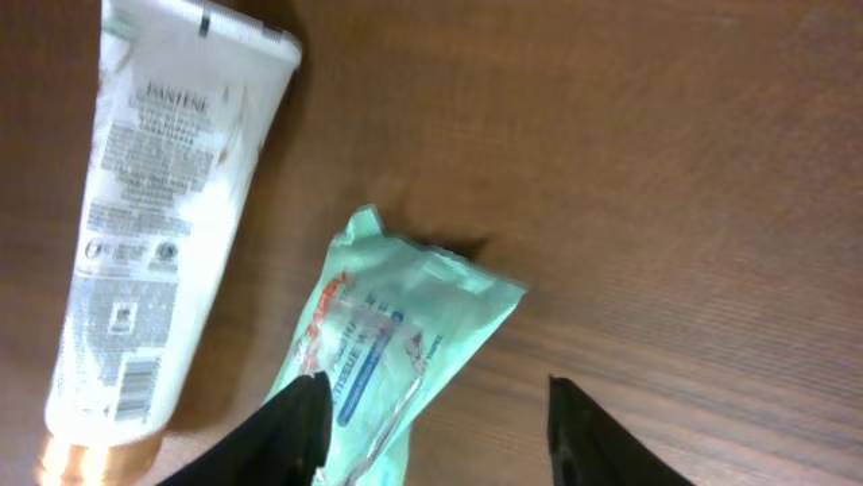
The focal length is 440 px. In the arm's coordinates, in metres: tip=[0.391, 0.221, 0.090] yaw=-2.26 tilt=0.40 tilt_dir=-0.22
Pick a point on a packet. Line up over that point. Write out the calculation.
Packet: at (406, 309)
Going straight down, the gripper lands at: (459, 331)
Gap right in the picture ≈ -0.019 m
Gap up in the picture ≈ 0.005 m
Picture right, in the arm's axes = (cos(yaw), sin(yaw)) = (cos(-2.26), sin(-2.26)) = (-0.636, -0.772)
Picture up, in the arm's axes = (-sin(yaw), cos(yaw)) = (0.772, -0.636)
Move = gap right × picture right + gap up × picture up = -0.019 × (-0.636, -0.772) + 0.005 × (0.772, -0.636) = (0.016, 0.011) m
Target = tip + move = (0.391, 0.221) + (0.016, 0.011) = (0.407, 0.232) m
Length of the move = √(0.016² + 0.011²) = 0.019 m
Lined up before the move (within 0.02 m)? 0.019 < 0.02, so yes
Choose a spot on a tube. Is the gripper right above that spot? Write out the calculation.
Tube: at (196, 66)
Going straight down, the gripper lands at: (459, 331)
Gap right in the picture ≈ -0.108 m
Gap up in the picture ≈ 0.099 m
Picture right, in the arm's axes = (cos(yaw), sin(yaw)) = (cos(-2.26), sin(-2.26)) = (-0.636, -0.772)
Picture up, in the arm's axes = (-sin(yaw), cos(yaw)) = (0.772, -0.636)
Move = gap right × picture right + gap up × picture up = -0.108 × (-0.636, -0.772) + 0.099 × (0.772, -0.636) = (0.145, 0.020) m
Target = tip + move = (0.391, 0.221) + (0.145, 0.020) = (0.536, 0.241) m
Length of the move = √(0.145² + 0.020²) = 0.146 m
Lined up (within 0.02 m)? 0.146 ≥ 0.02, so no
